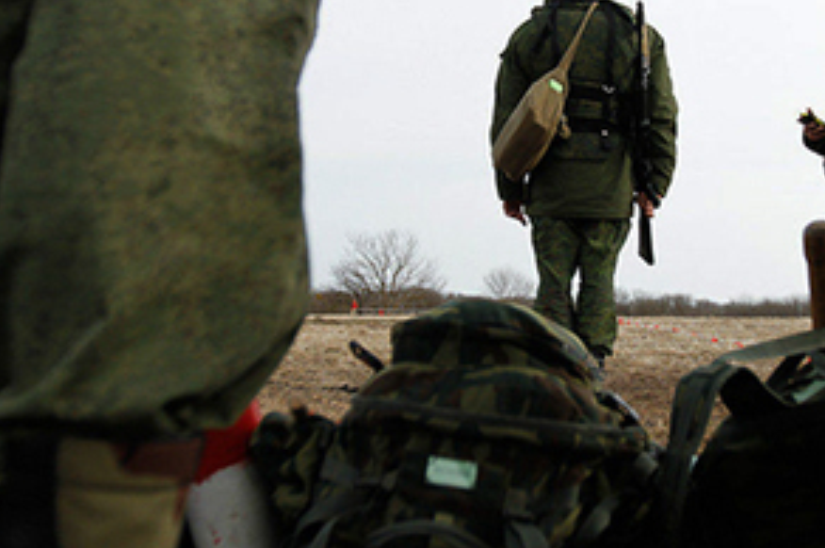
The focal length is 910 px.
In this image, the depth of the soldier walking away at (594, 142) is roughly 364 centimeters.
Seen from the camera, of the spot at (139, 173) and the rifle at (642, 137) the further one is the rifle at (642, 137).
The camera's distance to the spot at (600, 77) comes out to 368 centimeters.
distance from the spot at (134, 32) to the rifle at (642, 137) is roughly 275 centimeters
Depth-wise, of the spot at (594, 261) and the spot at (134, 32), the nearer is the spot at (134, 32).
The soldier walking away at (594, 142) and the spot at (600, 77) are 27 centimeters apart.
